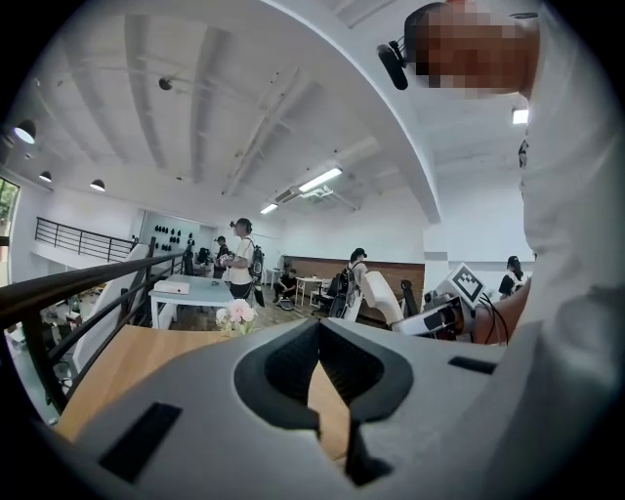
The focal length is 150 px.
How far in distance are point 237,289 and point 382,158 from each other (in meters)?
3.271

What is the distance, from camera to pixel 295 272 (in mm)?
4221

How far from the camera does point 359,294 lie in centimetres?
220.6

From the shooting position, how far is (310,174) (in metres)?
3.413

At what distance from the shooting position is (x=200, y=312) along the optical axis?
85.67 inches

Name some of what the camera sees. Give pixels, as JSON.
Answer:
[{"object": "handset", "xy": [382, 299]}]

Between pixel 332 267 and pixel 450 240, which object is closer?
pixel 450 240

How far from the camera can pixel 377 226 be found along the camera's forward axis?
332.6 centimetres

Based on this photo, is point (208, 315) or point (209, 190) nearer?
point (208, 315)

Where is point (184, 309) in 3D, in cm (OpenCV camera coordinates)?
(-244.8, 118.0, 211.0)

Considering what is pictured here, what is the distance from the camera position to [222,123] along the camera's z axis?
2.103 m

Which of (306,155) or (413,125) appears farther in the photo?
(306,155)

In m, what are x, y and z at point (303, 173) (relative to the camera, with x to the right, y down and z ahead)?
(-0.277, -1.845, 3.468)

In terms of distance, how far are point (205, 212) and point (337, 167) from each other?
5241mm

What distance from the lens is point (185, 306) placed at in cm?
224.7

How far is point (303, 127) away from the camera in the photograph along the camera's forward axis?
2.135 m

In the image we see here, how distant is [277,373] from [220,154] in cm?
453.3

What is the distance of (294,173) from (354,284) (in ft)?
9.860
